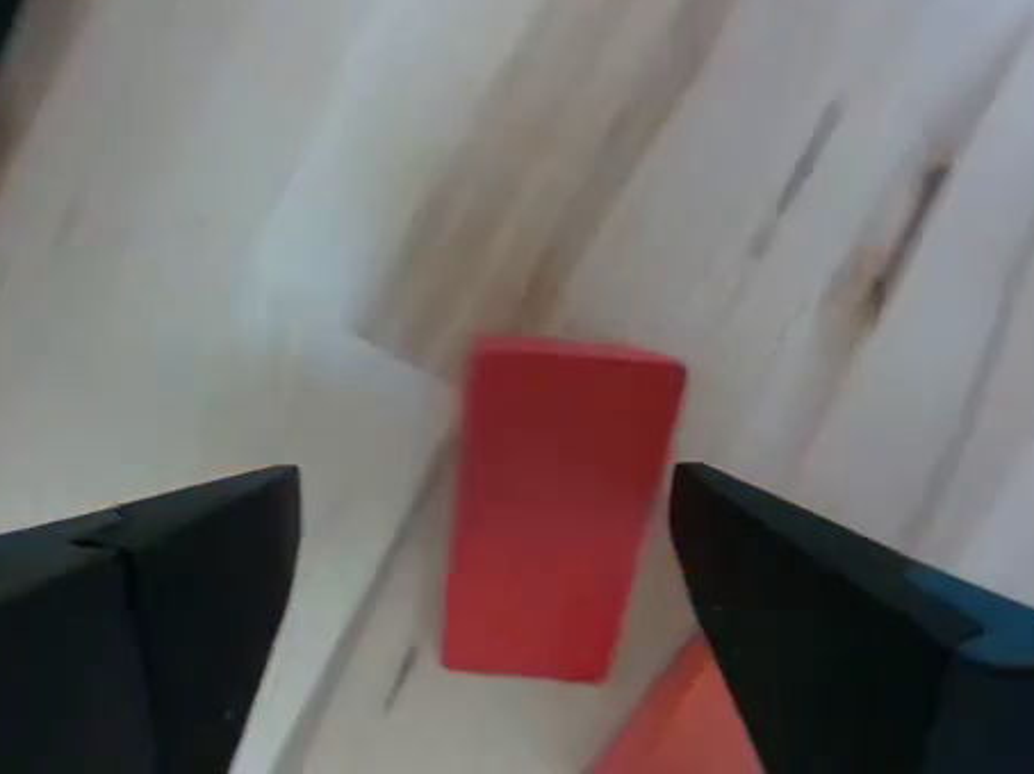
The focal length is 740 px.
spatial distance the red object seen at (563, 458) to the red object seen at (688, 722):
57 millimeters.
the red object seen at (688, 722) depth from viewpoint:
123 millimeters.
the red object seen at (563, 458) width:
27 millimeters.
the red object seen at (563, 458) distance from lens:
102 millimeters.
